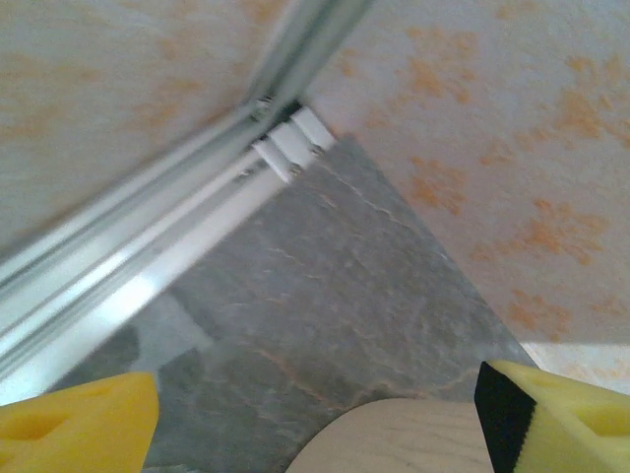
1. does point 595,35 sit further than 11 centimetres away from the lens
Yes.
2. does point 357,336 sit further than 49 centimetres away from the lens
No.
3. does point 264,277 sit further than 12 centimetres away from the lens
Yes.
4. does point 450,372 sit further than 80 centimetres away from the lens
No.
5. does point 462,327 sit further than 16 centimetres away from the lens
Yes.
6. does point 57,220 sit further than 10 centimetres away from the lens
Yes.
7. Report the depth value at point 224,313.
Roughly 24.6 centimetres.
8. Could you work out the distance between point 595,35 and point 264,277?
Roughly 22.6 centimetres.
